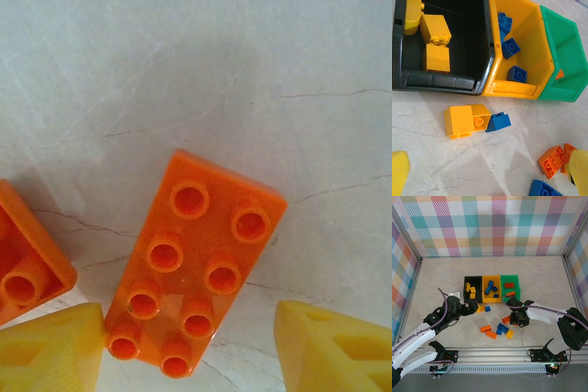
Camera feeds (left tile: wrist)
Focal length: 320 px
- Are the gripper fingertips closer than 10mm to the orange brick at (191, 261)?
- No.
